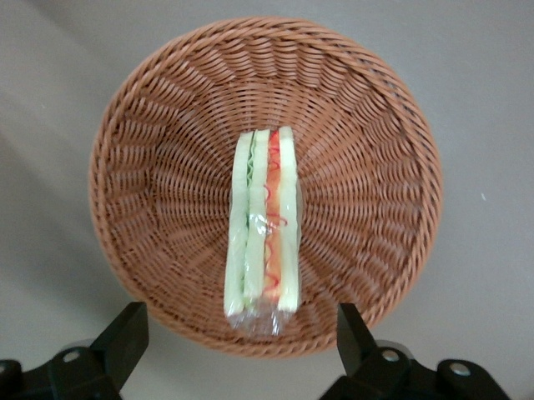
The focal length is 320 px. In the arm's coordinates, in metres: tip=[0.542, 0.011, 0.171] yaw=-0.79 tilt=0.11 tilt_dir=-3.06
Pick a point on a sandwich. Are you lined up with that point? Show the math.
Sandwich: pixel (263, 225)
Where the gripper would land: (256, 262)
Gap right in the picture ≈ 0.003 m
Gap up in the picture ≈ 0.021 m
Picture right, in the arm's axes = (cos(yaw), sin(yaw)) = (cos(-0.79), sin(-0.79)) = (0.704, -0.710)
Picture up, in the arm's axes = (-sin(yaw), cos(yaw)) = (0.710, 0.704)
Move = gap right × picture right + gap up × picture up = 0.003 × (0.704, -0.710) + 0.021 × (0.710, 0.704) = (0.017, 0.013) m
Target = tip + move = (0.542, 0.011) + (0.017, 0.013) = (0.559, 0.024) m
Distance to move = √(0.017² + 0.013²) = 0.021 m
Lined up (within 0.02 m)? 0.021 ≥ 0.02, so no
